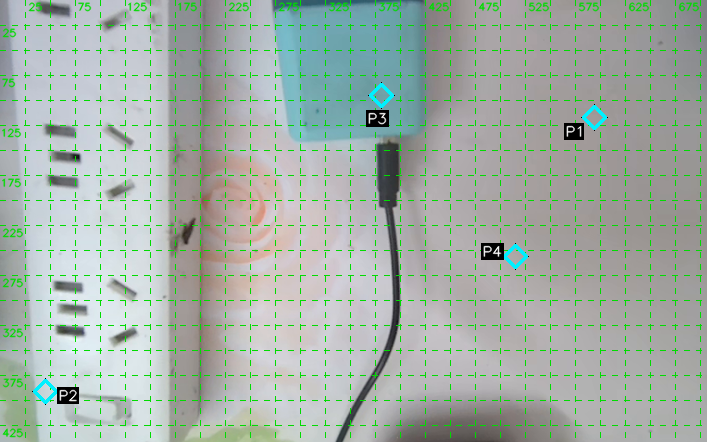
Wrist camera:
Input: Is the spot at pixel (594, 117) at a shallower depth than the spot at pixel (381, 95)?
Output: no
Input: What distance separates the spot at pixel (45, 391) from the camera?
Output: 139 millimetres
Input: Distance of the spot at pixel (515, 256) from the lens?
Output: 156 millimetres
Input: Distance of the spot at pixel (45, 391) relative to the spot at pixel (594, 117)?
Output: 204 millimetres
